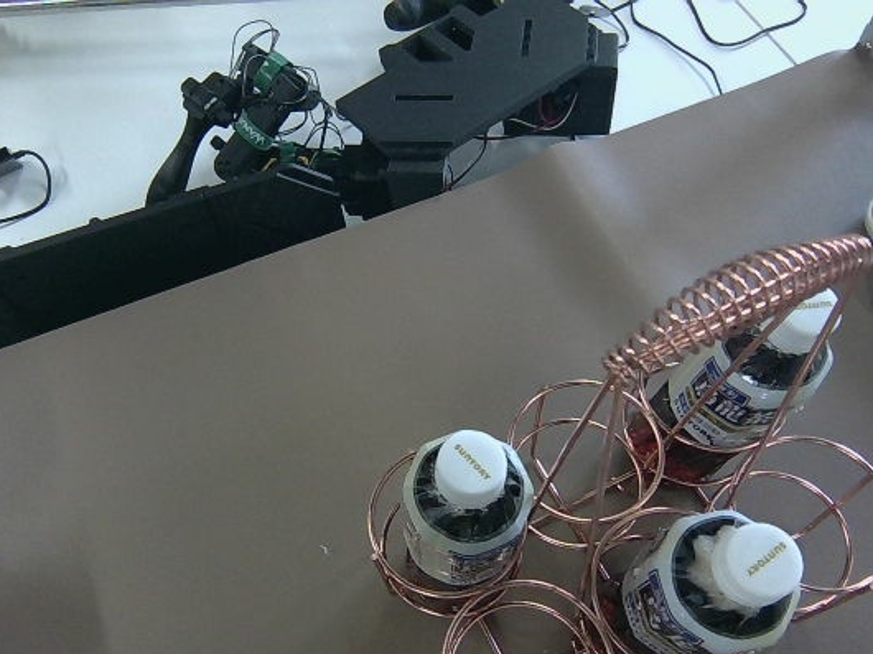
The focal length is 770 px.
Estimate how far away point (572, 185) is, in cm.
66.1
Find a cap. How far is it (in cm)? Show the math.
Pixel: (470, 462)
Endpoints: (471, 430), (471, 508)
Span in the image = 508 - 430 = 78 px
True span ≈ 3.3 cm
Depth = focal length * true span / span in the image = 770 * 3.3 / 78 = 32.6 cm
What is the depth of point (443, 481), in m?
0.323
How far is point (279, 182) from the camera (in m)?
0.627
